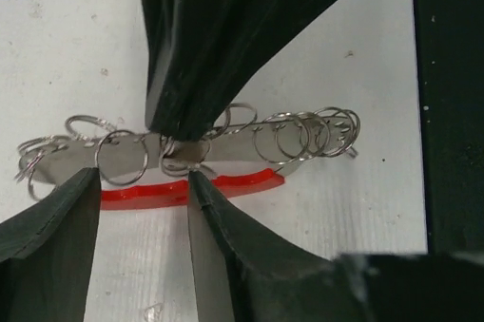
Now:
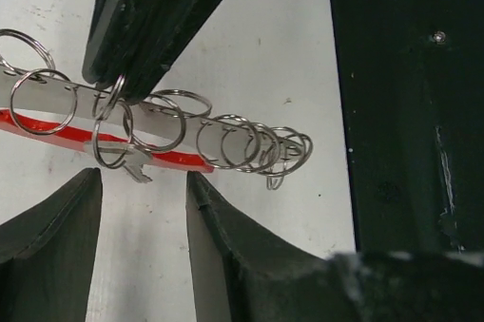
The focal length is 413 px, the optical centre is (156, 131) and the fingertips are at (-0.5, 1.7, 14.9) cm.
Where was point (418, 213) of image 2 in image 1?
out of view
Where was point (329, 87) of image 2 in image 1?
[402, 36]
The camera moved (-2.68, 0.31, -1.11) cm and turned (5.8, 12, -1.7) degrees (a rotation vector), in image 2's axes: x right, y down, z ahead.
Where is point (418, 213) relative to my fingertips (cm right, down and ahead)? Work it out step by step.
In image 1: out of view, so can't triangulate
Depth by eye ~ 26.0 cm
Right of the camera ~ 16.7 cm
Down from the camera ~ 5.2 cm
Offset = (right, down, depth) - fingertips = (16.7, 5.2, 26.0) - (-0.5, 1.7, 14.9) = (17.2, 3.5, 11.1) cm
If I closed now, would that point be between the fingertips? no
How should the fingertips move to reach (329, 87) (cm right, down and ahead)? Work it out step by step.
In image 1: (402, 36)
Lens distortion: small
Without the rotation = (402, 36) rotated by (-5.8, -12, 1.7) degrees = (295, 91)
Parallax in x = 295 - 329 = -34 px
Pixels from centre = 295 - 156 = 139 px
Depth = (focal length * move right - pixels from centre * move ahead) / parallax = (413 * (-2.68) - 139 * (-1.11)) / (-34) = (-1106.84 - (-154.29)) / (-34) = -952.55 / (-34) = 28.0 cm
Right of the camera = (x - centre x) * depth / focal length = (329 - 156) * 28.0 / 413 = 11.7 cm
Down from the camera = (y - centre y) * depth / focal length = (87 - 131) * 28.0 / 413 = -3.0 cm
Offset = (right, down, depth) - fingertips = (11.7, -3.0, 28.0) - (-0.5, 1.7, 14.9) = (12.2, -4.7, 13.1) cm
If I closed now, would that point be between the fingertips? no
